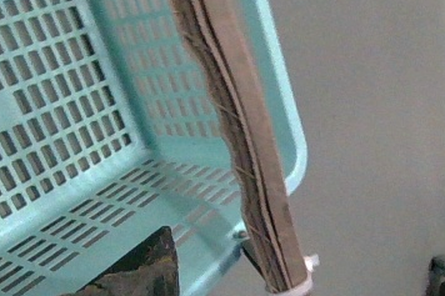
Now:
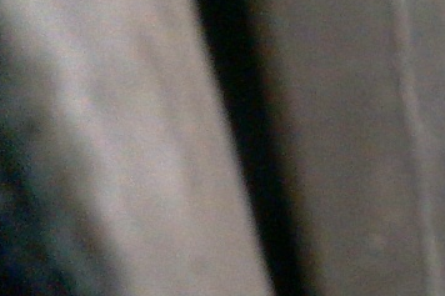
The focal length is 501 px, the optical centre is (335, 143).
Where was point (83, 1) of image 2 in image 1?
out of view
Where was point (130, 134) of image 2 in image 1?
out of view
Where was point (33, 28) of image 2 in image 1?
out of view
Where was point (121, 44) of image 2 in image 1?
out of view
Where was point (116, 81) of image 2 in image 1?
out of view
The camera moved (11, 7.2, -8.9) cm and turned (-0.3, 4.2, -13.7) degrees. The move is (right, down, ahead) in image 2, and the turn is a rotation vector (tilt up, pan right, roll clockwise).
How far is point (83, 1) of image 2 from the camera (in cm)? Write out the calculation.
Same point in image 1: out of view, so can't triangulate
Depth by eye ≈ 5.4 cm
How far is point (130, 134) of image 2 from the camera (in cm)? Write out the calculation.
Same point in image 1: out of view, so can't triangulate
Depth by eye ≈ 5.9 cm
